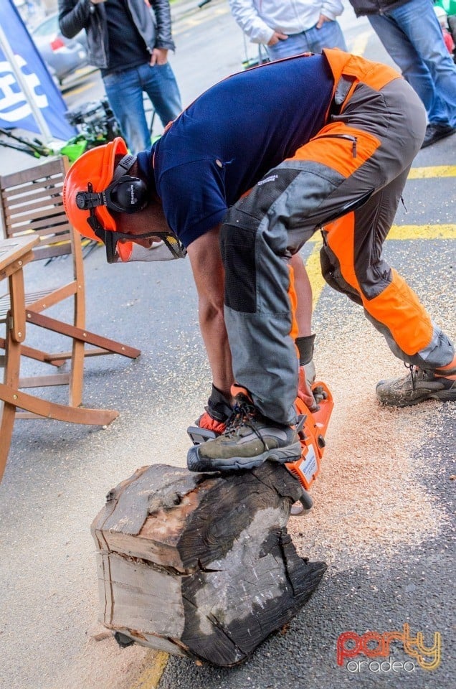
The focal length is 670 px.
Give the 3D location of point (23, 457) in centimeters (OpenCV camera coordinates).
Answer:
(-115, 63, 372)

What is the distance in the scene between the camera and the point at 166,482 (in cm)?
219

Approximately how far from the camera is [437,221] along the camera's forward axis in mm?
4352

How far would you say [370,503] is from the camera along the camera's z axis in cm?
242

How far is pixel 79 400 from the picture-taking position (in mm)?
3908

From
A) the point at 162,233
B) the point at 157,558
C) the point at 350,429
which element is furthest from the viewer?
the point at 350,429

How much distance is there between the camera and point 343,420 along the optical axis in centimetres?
296

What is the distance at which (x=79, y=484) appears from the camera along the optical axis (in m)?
3.27

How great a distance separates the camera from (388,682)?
5.90ft

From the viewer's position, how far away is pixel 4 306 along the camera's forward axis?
3.68 metres

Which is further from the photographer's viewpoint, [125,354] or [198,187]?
[125,354]

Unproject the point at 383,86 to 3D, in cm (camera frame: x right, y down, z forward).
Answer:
(51, -85, 218)

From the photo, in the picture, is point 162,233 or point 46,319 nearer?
point 162,233

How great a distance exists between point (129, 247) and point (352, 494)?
4.09 ft

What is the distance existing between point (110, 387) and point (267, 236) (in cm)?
232

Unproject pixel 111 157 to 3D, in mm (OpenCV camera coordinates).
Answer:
(-398, -638, 2271)

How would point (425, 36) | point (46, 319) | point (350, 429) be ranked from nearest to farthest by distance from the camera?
point (350, 429), point (46, 319), point (425, 36)

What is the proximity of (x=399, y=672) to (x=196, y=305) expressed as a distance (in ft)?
9.98

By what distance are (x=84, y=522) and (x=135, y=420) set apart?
0.76 m

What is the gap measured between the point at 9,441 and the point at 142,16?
3680mm

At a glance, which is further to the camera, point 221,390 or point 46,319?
point 46,319

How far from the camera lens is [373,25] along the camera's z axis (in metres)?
5.25

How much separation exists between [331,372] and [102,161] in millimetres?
1615
